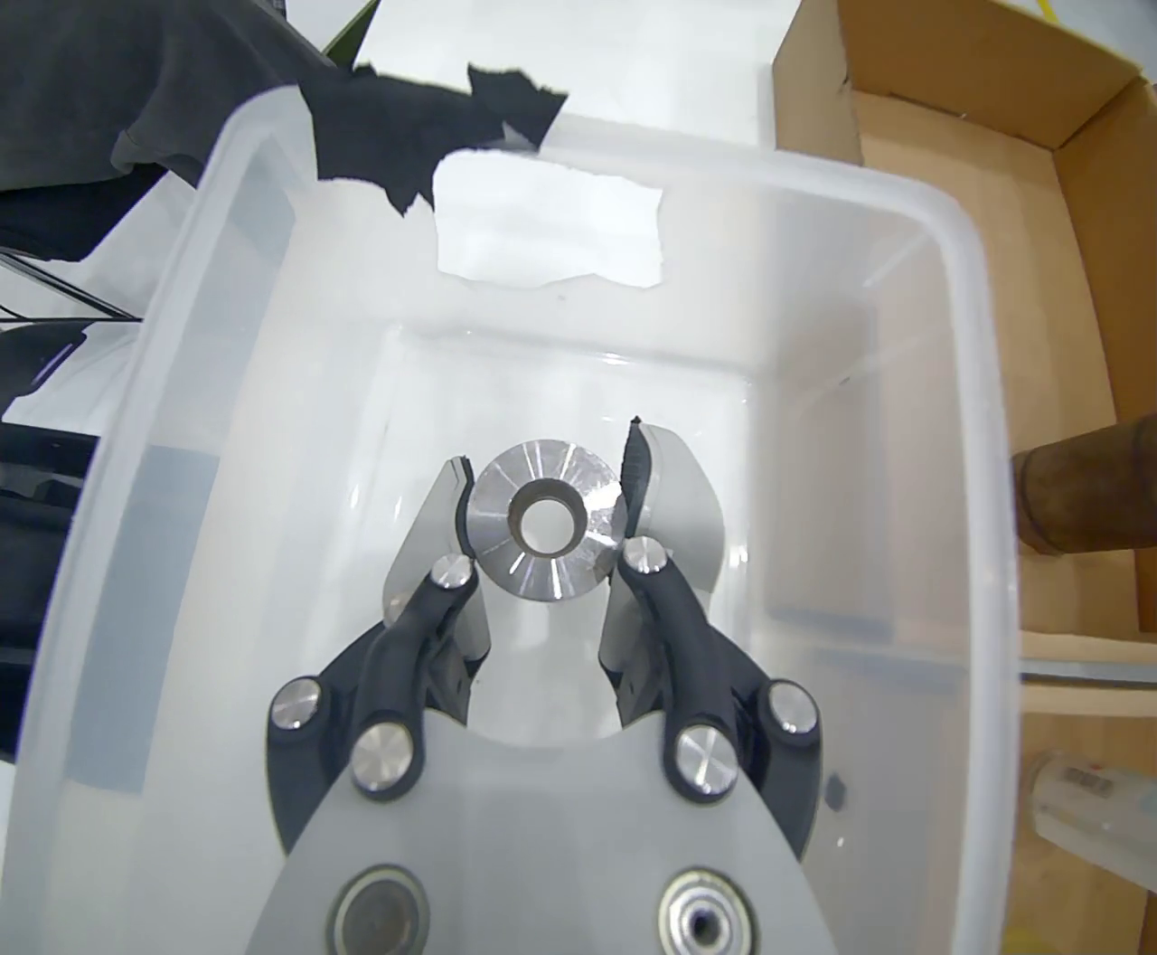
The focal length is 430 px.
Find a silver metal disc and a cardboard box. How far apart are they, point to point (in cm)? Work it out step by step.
Silver metal disc: pixel (536, 472), depth ~ 11.3 cm
Cardboard box: pixel (990, 104), depth ~ 23.3 cm
Difference across the image ~ 35.3 cm
Depth difference = 23.3 - 11.3 = 12.0 cm
Distance = sqrt(difference across the image**2 + depth difference**2) = sqrt(35.3**2 + 12.0**2) = 37.3 cm
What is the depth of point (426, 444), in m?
0.187
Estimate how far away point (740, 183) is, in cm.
10.9
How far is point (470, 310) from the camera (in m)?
0.186
